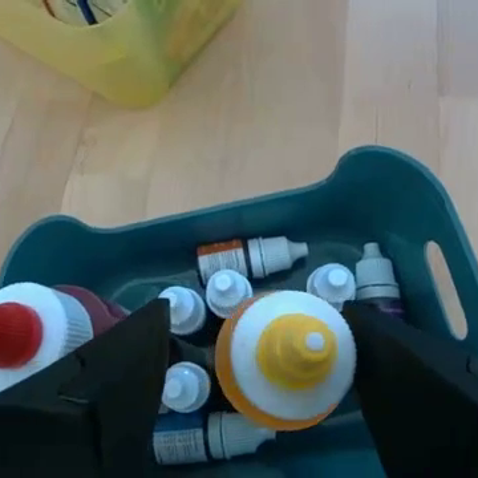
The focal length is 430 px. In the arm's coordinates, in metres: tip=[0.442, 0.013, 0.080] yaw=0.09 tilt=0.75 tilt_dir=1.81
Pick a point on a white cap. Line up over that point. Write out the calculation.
White cap: pixel (186, 300)
Where the gripper would land: (254, 318)
Error right in the picture ≈ -0.027 m
Error up in the picture ≈ 0.015 m
Picture right, in the arm's axes = (cos(yaw), sin(yaw)) = (cos(0.09), sin(0.09)) = (0.996, 0.090)
Picture up, in the arm's axes = (-sin(yaw), cos(yaw)) = (-0.090, 0.996)
Move = error right · picture right + error up · picture up = -0.027 · (0.996, 0.090) + 0.015 · (-0.090, 0.996) = (-0.028, 0.013) m
Target = tip + move = (0.442, 0.013) + (-0.028, 0.013) = (0.414, 0.026) m
Length of the move = √((-0.028)² + 0.013²) = 0.031 m
Lined up before moving (within 0.02 m)? 0.031 ≥ 0.02, so no
